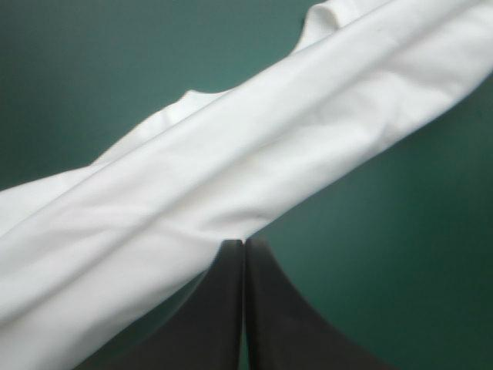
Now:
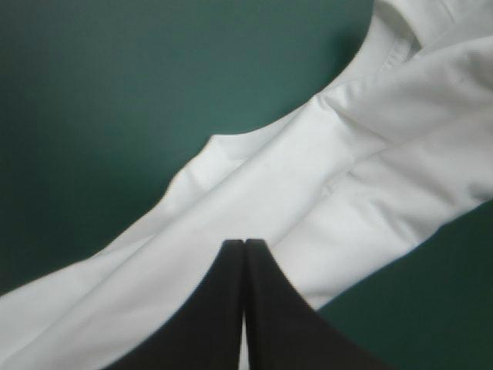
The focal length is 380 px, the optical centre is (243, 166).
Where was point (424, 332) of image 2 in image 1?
[362, 240]
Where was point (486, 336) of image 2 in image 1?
[420, 248]
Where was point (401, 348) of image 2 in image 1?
[341, 251]
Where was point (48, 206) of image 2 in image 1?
[59, 127]
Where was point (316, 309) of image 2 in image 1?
[266, 215]
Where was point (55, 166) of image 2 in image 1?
[65, 99]
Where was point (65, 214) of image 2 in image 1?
[71, 133]
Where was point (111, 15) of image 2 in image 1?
out of view
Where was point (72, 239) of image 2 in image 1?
[76, 151]
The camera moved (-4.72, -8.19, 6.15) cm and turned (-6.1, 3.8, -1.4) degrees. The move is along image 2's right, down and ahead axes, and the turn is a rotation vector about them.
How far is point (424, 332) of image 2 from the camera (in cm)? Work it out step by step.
In image 1: (362, 240)
Lens distortion: small
Without the rotation = (362, 240) rotated by (6.1, -3.8, 1.4) degrees = (332, 200)
Disparity in y = 200 − 332 = -132 px
Pixels from centre = 200 − 166 = 34 px
Depth = (focal length × move down − pixels from centre × move ahead) ÷ disparity = (380 × (-8.19) − 34 × 6.15) ÷ (-132) = (-3112.2 − 209.1) ÷ (-132) = -3321.3 ÷ (-132) = 25.2 cm
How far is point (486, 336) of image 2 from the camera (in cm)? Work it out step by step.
In image 1: (420, 248)
Lens distortion: small
Without the rotation = (420, 248) rotated by (6.1, -3.8, 1.4) degrees = (386, 209)
Disparity in y = 209 − 336 = -127 px
Pixels from centre = 209 − 166 = 43 px
Depth = (focal length × move down − pixels from centre × move ahead) ÷ disparity = (380 × (-8.19) − 43 × 6.15) ÷ (-127) = (-3112.2 − 264.45) ÷ (-127) = -3376.65 ÷ (-127) = 26.6 cm
